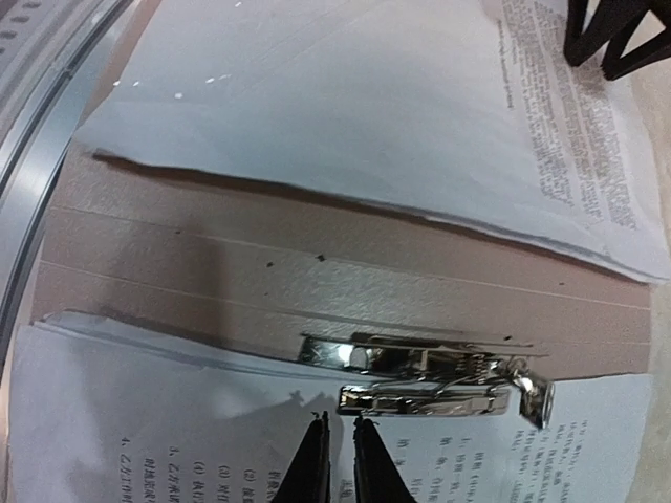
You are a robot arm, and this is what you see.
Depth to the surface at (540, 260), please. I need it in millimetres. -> 145 mm.
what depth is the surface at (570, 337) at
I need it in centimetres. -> 14 cm.
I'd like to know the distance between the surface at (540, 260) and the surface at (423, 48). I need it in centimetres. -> 11 cm.
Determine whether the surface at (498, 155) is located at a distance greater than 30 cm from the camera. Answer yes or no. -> No.
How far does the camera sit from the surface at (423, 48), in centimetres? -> 15 cm.
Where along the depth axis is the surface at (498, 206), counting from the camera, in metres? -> 0.14 m.
